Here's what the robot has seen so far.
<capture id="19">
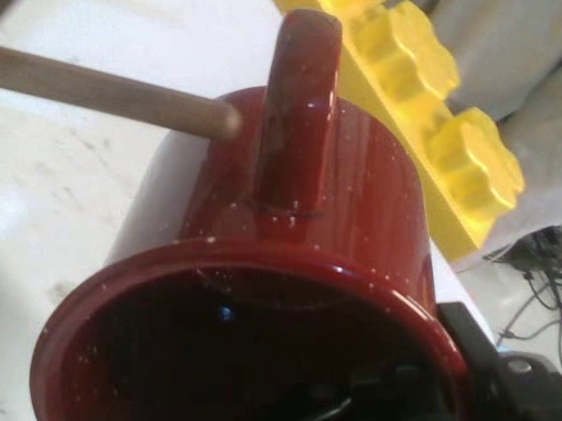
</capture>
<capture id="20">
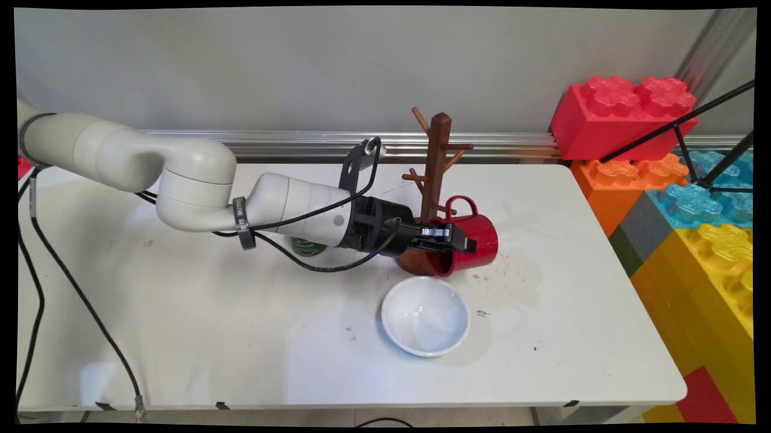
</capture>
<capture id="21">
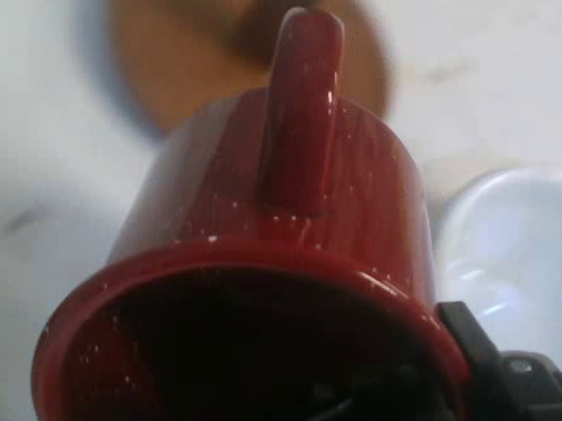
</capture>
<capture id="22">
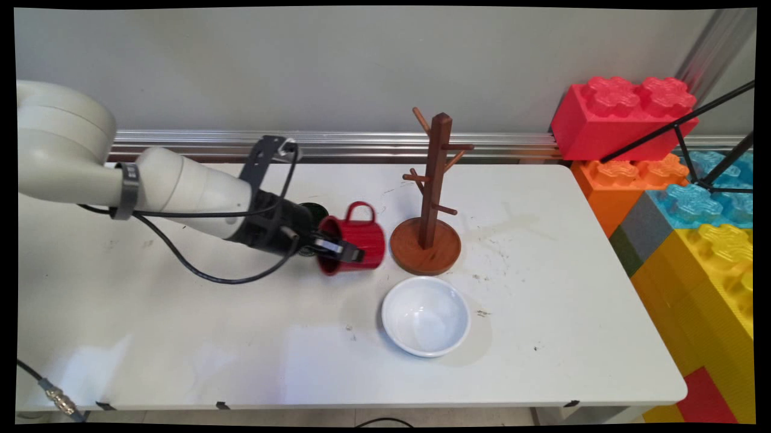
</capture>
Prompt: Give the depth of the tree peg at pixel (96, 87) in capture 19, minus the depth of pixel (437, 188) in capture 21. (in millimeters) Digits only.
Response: -222

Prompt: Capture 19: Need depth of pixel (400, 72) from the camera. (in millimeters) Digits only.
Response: 870

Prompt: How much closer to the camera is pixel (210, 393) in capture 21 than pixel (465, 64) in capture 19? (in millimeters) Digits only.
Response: 790

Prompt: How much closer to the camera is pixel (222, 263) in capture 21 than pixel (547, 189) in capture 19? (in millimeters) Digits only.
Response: 887

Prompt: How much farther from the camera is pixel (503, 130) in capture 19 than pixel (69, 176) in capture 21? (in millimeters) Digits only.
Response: 723

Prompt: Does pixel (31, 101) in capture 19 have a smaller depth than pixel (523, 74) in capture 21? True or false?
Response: True.

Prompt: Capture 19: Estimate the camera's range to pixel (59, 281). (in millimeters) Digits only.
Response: 333

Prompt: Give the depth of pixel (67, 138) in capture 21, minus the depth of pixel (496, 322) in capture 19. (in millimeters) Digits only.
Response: -1618

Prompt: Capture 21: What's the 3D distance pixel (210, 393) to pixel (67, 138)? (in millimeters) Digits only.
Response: 167

